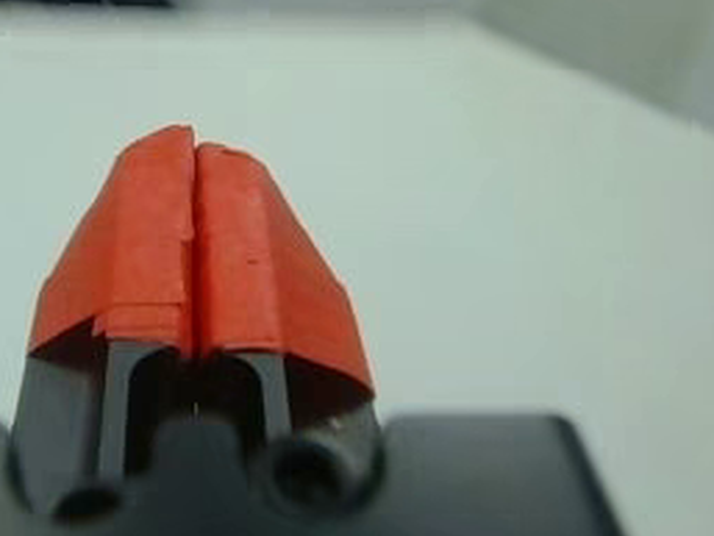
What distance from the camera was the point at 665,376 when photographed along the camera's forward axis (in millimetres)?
416

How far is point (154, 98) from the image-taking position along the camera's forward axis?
631 millimetres

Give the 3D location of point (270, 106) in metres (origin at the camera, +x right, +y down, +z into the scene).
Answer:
(-0.068, -0.129, 0.663)

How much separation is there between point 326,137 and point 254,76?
0.15 m

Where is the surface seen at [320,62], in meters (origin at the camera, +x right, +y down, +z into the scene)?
(-0.034, -0.198, 0.807)

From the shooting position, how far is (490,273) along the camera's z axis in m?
0.47

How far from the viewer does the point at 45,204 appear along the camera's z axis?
445 millimetres

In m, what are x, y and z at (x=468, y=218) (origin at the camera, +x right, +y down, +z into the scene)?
(0.066, -0.031, 0.533)

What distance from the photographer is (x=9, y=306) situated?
357 millimetres

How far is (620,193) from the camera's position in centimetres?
61.4

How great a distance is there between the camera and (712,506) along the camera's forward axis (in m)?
0.34

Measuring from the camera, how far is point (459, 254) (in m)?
0.49

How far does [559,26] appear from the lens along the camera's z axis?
9.671 ft

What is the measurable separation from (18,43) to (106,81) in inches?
4.89
